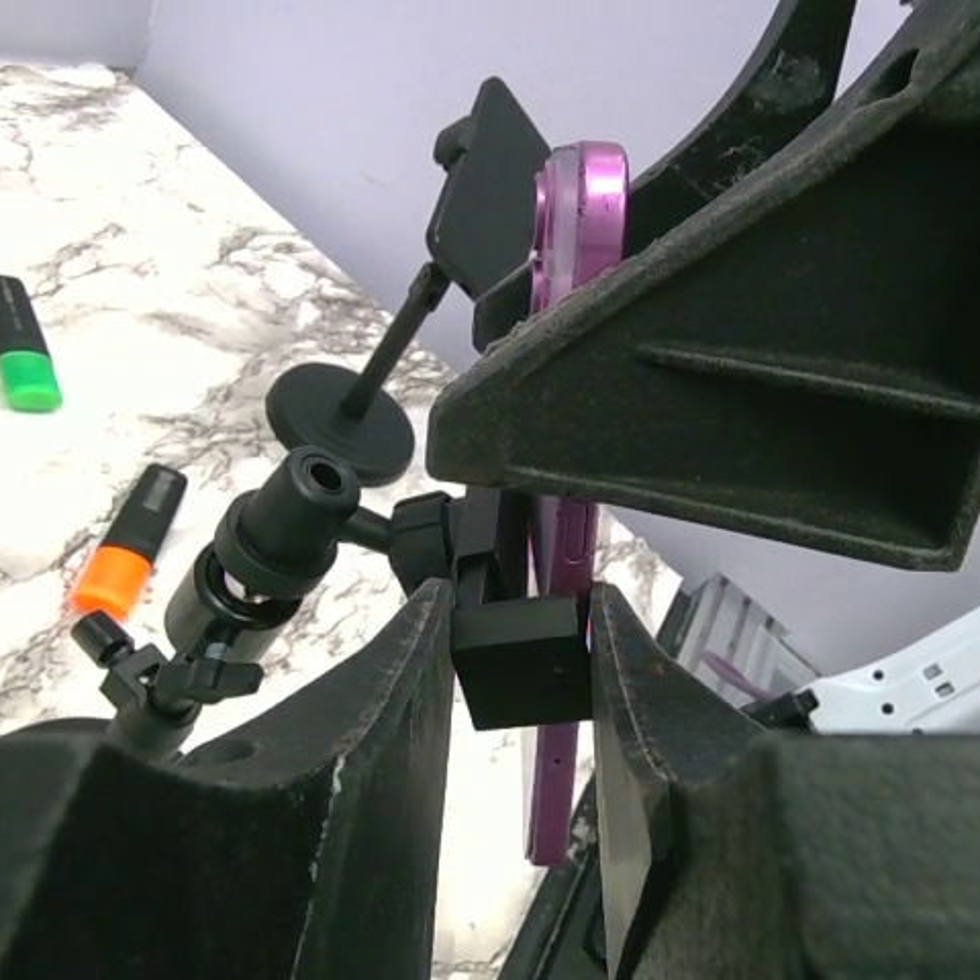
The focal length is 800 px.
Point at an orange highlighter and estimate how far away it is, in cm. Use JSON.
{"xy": [111, 586], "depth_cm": 39.2}
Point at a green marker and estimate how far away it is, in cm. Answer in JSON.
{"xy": [25, 366], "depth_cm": 44.6}
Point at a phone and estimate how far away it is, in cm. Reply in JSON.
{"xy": [582, 182], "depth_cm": 11.9}
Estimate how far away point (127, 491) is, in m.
0.452
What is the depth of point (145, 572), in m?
0.412
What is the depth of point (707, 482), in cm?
12.4
